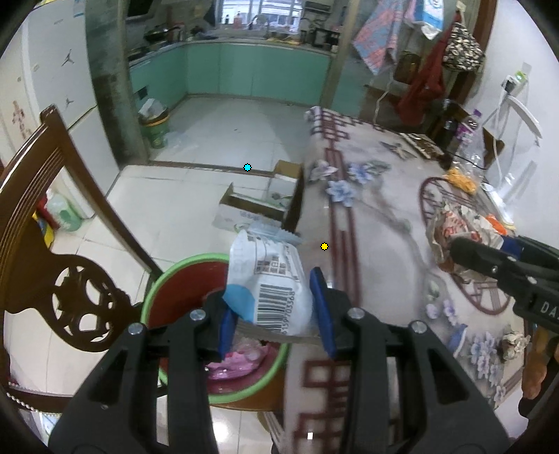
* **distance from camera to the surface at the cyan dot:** 1512 mm
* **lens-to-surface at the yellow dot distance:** 312 mm
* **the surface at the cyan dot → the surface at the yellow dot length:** 1302 mm
